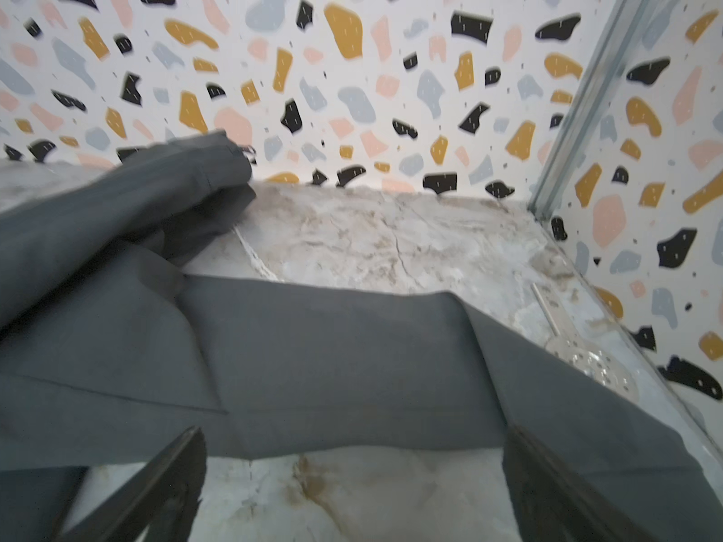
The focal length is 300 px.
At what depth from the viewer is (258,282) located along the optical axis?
29.7 centimetres

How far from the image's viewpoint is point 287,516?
16.8 centimetres

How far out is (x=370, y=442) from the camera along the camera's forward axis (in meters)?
0.200

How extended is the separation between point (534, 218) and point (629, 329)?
0.177 meters

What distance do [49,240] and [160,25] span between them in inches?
13.72

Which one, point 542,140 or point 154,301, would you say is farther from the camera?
point 542,140

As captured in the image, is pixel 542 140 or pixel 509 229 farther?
pixel 542 140

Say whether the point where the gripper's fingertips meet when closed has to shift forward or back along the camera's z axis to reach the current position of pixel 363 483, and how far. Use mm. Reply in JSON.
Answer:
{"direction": "forward", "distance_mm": 88}

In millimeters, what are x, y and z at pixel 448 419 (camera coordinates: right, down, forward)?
(59, 96, 210)

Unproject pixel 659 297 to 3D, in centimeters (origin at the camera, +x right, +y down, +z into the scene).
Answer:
(31.5, 2.6, 32.8)

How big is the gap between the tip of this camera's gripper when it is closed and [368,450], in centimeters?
11.8

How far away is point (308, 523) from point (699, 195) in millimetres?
430

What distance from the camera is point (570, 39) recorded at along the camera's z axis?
15.43 inches

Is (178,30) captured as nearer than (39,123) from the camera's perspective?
Yes

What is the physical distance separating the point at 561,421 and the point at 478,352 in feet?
0.216

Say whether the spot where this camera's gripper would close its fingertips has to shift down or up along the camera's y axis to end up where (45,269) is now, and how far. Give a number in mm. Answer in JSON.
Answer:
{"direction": "up", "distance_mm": 51}

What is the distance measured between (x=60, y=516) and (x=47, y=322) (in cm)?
10.9

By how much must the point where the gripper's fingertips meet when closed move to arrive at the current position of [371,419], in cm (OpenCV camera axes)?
(0.9, 4.6, 11.5)

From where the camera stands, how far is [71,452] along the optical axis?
6.56 inches

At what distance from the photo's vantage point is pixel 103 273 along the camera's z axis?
0.220 metres

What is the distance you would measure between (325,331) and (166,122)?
423 millimetres

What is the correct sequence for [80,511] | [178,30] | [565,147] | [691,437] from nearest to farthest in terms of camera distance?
[80,511] < [691,437] < [178,30] < [565,147]

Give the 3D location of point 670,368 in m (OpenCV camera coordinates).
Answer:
(0.310, 0.092, 0.311)

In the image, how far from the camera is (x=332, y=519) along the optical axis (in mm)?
169

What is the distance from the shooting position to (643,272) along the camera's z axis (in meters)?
0.346

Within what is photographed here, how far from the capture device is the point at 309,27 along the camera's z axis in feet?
1.278

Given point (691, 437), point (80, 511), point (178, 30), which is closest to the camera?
point (80, 511)
